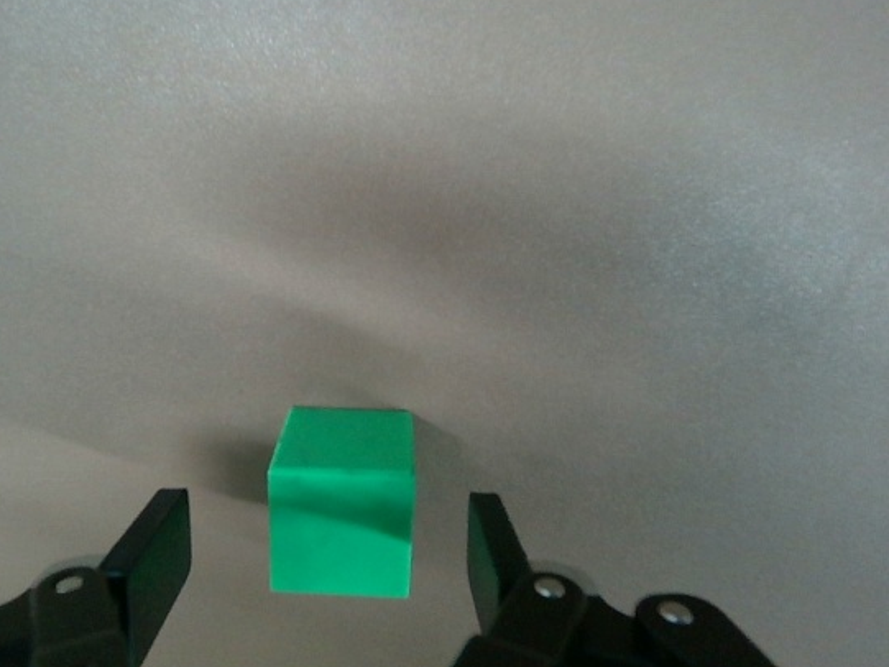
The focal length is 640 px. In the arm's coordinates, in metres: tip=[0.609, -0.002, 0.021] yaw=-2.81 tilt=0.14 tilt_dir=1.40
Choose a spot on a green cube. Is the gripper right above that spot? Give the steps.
Green cube: at (342, 498)
Where the gripper would land: (328, 545)
Offset right in the picture ≈ 0.007 m
Offset up in the picture ≈ 0.025 m
Picture right, in the arm's axes = (cos(yaw), sin(yaw)) = (cos(-2.81), sin(-2.81)) = (-0.946, -0.326)
Picture up, in the arm's axes = (-sin(yaw), cos(yaw)) = (0.326, -0.946)
Move = offset right × picture right + offset up × picture up = 0.007 × (-0.946, -0.326) + 0.025 × (0.326, -0.946) = (0.002, -0.026) m
Goal = tip + move = (0.609, -0.002) + (0.002, -0.026) = (0.611, -0.028) m
Length of the move = √(0.002² + (-0.026)²) = 0.026 m
Lined up (within 0.02 m)? 0.026 ≥ 0.02, so no
